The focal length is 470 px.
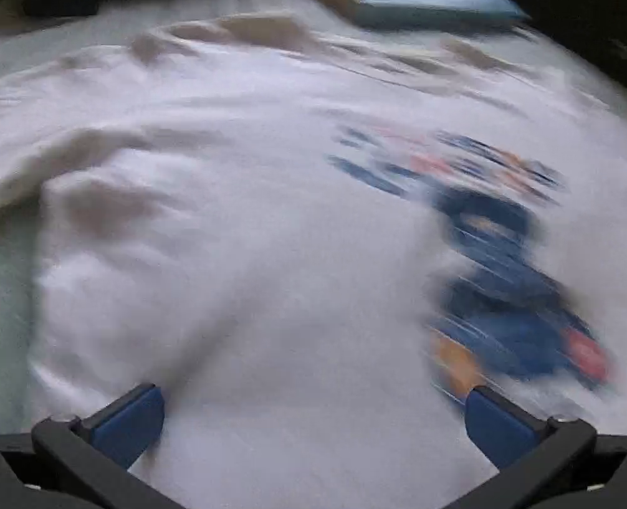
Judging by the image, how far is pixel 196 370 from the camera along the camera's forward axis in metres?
0.149

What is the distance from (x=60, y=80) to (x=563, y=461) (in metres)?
0.322

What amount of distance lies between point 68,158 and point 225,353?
11.8cm

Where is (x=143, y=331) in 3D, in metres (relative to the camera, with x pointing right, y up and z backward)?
(-0.060, -0.027, -0.155)

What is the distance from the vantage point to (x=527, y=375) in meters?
0.174

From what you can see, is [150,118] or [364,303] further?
[150,118]

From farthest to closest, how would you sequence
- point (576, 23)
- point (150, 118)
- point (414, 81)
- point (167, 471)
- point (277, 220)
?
1. point (576, 23)
2. point (414, 81)
3. point (150, 118)
4. point (277, 220)
5. point (167, 471)

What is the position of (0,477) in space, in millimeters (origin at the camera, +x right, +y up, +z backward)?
(-57, -39, -63)

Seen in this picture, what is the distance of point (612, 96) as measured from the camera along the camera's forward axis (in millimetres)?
454

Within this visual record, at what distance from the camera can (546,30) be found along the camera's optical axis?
0.545 m

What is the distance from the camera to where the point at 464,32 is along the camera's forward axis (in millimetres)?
437

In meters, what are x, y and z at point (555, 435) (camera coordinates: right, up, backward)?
(0.050, -0.037, -0.081)

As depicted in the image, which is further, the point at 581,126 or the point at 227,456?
the point at 581,126

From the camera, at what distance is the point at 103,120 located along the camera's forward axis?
0.732 feet

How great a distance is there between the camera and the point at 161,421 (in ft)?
0.429

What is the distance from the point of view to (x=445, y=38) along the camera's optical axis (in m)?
0.392

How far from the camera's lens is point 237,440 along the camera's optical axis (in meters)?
0.137

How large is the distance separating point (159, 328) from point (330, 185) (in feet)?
0.348

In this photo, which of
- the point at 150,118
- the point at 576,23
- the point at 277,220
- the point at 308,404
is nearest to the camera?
the point at 308,404

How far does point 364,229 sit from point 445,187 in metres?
0.061

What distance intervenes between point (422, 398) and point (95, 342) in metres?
0.118

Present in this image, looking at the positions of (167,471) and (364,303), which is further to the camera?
(364,303)

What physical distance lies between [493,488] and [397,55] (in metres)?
0.345
